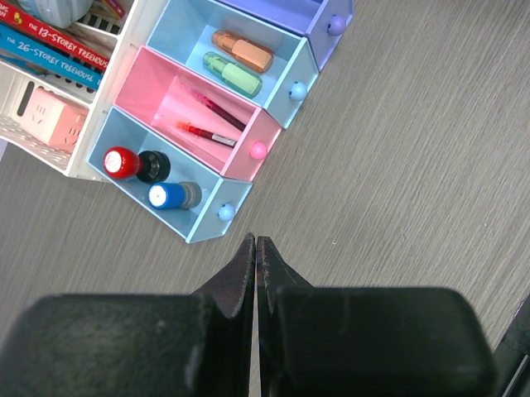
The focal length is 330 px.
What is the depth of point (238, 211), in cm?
38.6
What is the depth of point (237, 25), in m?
0.353
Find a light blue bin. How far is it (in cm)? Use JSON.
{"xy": [199, 223], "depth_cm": 31.8}
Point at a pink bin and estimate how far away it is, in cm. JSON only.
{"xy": [153, 95], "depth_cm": 40.4}
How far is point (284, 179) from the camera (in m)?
0.371
